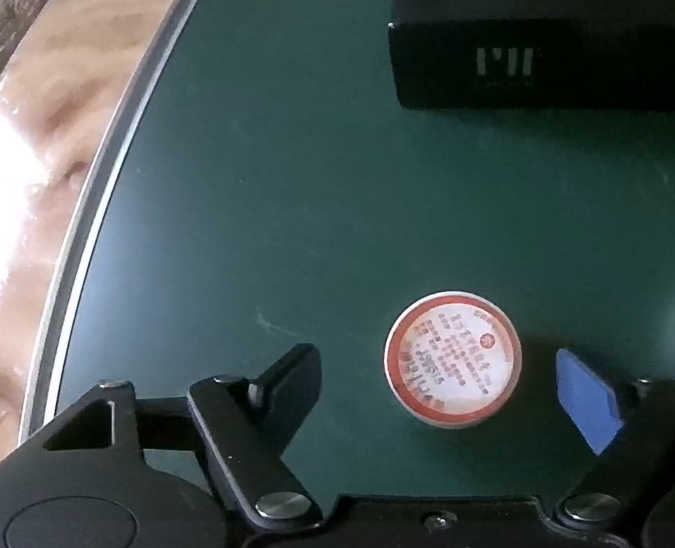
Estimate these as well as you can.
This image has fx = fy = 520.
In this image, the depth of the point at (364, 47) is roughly 22.9cm.
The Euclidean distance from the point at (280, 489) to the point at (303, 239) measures 13.5cm.
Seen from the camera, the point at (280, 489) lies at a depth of 6.7cm.
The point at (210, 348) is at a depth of 18.7cm.
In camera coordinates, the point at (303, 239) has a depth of 19.5cm.
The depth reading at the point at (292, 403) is 12.6cm.
